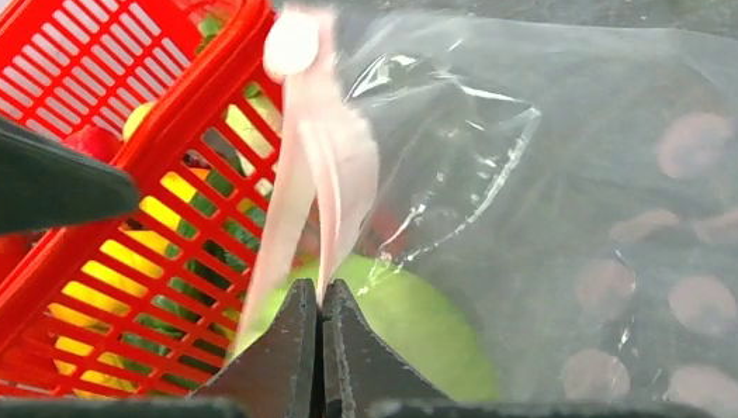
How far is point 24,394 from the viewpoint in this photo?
12.59 inches

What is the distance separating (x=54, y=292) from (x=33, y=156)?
13.8 centimetres

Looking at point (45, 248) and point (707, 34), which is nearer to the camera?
point (45, 248)

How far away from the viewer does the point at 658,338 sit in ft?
1.120

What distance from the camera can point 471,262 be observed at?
37.4 centimetres

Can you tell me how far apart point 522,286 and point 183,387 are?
23.2 cm

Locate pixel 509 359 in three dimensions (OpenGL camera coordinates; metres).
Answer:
(0.079, -0.085, -0.347)

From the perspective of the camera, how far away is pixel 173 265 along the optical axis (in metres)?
0.339

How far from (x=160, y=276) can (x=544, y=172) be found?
24.7 cm

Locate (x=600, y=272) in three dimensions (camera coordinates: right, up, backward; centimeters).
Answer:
(13.6, -3.7, -36.6)

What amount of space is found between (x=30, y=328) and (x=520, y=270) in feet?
0.906

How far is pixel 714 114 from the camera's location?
0.389 metres

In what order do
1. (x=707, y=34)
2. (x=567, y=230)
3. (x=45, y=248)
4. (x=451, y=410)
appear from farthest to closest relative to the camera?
(x=707, y=34) > (x=567, y=230) > (x=45, y=248) > (x=451, y=410)

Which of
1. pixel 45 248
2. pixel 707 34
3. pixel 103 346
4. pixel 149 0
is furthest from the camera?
pixel 149 0

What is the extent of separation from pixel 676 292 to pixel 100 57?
0.609 meters

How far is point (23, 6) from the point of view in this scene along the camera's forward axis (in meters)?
0.590

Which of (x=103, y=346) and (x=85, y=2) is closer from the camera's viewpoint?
(x=103, y=346)

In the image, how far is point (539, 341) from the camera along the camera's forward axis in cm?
35.2

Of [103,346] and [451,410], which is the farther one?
[103,346]

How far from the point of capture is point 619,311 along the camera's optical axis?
0.352 metres

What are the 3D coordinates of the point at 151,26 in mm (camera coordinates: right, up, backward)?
(-245, 205, -670)

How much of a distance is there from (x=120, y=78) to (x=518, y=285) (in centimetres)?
51.1

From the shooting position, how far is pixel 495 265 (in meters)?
0.374
